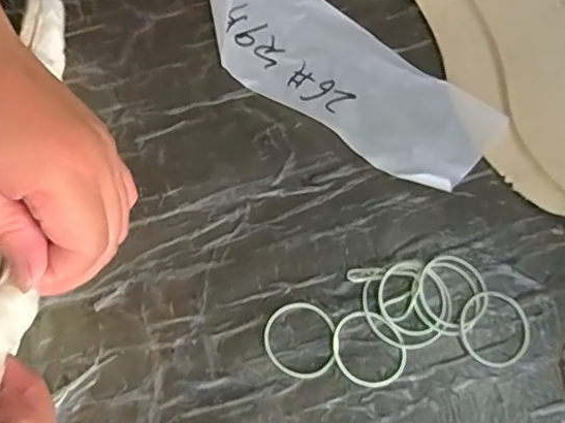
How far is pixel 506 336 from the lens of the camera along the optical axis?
33.3 cm

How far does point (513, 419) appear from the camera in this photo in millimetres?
318

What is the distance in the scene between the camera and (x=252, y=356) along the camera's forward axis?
324 mm

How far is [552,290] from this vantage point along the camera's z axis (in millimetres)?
343

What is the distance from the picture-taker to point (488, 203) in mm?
361

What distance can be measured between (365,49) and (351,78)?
2.5 cm

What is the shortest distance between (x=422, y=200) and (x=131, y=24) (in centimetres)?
22.7

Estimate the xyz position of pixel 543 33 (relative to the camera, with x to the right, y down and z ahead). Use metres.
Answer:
(0.163, -0.111, 0.364)

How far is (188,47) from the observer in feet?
1.276

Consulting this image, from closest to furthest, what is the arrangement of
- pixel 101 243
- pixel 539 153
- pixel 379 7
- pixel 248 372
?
pixel 101 243, pixel 248 372, pixel 539 153, pixel 379 7

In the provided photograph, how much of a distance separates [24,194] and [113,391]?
139mm

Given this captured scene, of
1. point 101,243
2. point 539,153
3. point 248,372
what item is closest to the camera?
point 101,243

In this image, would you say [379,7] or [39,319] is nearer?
[39,319]

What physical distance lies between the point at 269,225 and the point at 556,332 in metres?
0.176

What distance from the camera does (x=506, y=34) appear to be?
0.373 metres

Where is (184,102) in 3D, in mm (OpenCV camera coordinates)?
(-64, -71, 378)

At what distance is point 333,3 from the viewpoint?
40.1 centimetres

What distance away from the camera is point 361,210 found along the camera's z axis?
1.164 ft

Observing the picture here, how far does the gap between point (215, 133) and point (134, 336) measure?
13.4 cm

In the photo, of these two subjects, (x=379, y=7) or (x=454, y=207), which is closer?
(x=454, y=207)

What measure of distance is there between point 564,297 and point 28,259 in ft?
0.951

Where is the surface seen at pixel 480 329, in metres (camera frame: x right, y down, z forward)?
(0.113, 0.067, 0.332)
